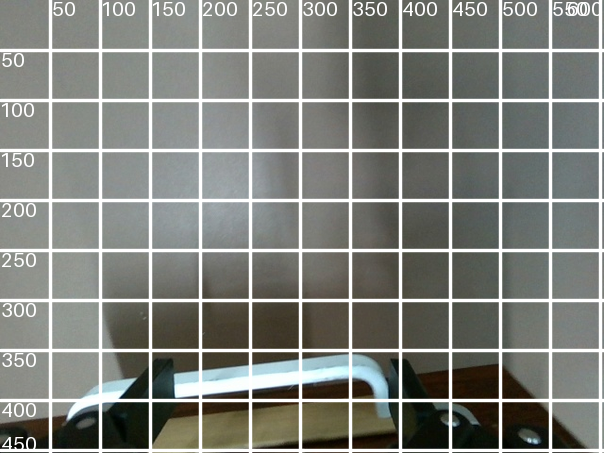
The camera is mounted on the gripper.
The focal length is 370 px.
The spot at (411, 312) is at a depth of 13 in.
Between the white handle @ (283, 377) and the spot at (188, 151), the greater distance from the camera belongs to the spot at (188, 151).
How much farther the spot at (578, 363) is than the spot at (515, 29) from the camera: 2 in.
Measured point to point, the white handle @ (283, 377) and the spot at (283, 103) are 8 in apart.
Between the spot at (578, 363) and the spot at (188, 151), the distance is 16 in.
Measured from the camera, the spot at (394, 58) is 11 in away.
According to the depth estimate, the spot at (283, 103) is 11 in from the camera.
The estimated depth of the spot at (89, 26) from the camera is 11 in.
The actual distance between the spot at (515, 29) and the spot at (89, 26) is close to 13 in.
